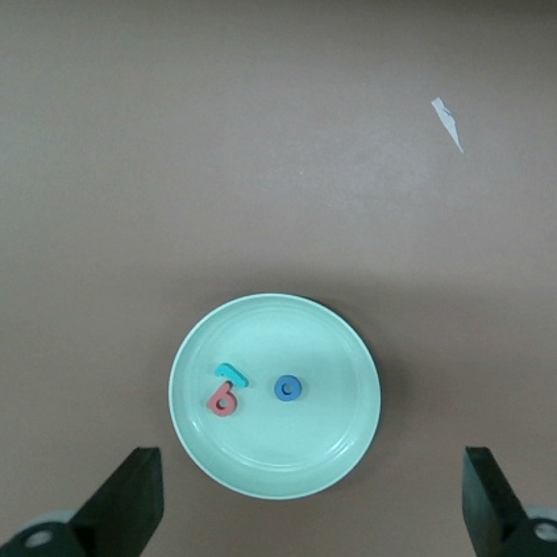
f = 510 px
Question: What's the depth to the green plate at (277, 449)? Roughly is fine.
Answer: 50 cm

Question: the green plate at (277, 449) how wide
Roughly is fine.
Answer: 20 cm

